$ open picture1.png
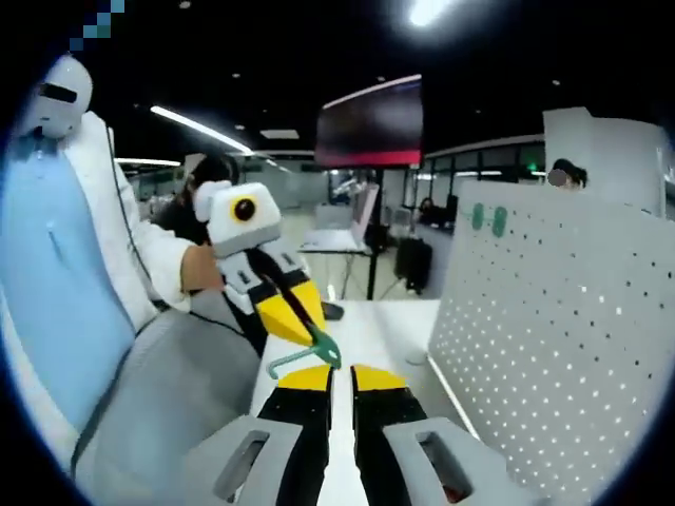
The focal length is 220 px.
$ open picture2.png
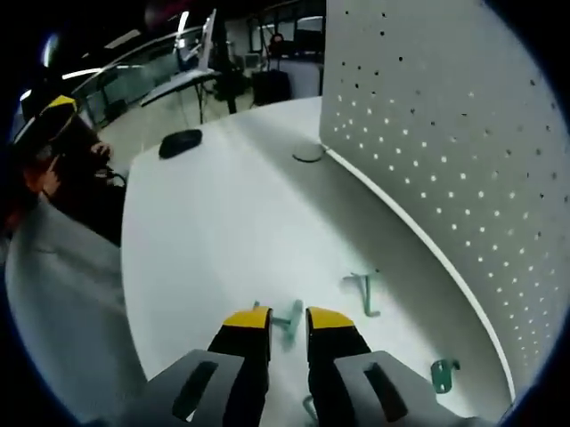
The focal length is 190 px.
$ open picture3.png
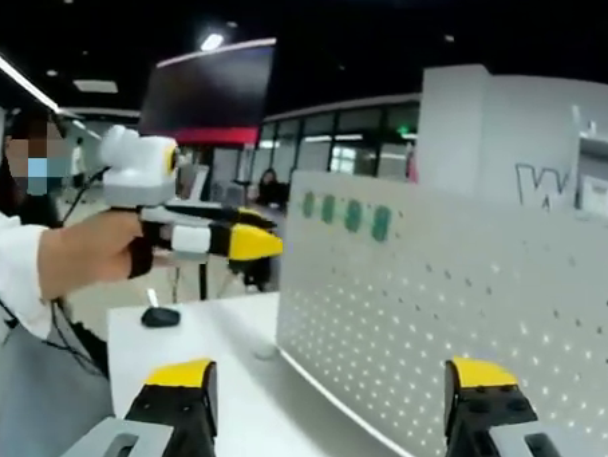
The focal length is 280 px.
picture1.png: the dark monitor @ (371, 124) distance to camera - 0.70 m
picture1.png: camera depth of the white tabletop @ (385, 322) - 0.58 m
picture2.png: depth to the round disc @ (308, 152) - 0.29 m
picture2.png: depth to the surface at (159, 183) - 0.26 m
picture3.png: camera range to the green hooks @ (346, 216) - 0.40 m
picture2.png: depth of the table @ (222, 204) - 0.23 m
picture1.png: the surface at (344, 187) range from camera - 4.75 m
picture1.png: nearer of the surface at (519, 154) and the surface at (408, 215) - the surface at (519, 154)
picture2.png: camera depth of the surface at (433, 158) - 0.14 m
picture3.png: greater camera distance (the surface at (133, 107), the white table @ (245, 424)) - the surface at (133, 107)
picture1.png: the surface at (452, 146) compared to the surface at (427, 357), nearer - the surface at (427, 357)
